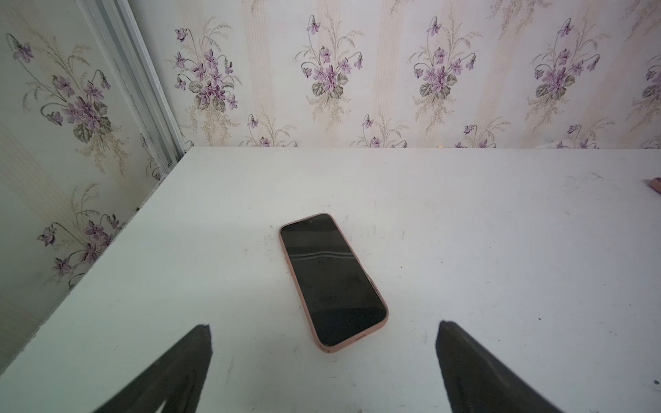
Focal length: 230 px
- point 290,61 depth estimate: 42 cm
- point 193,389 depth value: 8 cm
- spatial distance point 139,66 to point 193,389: 46 cm
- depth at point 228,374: 19 cm
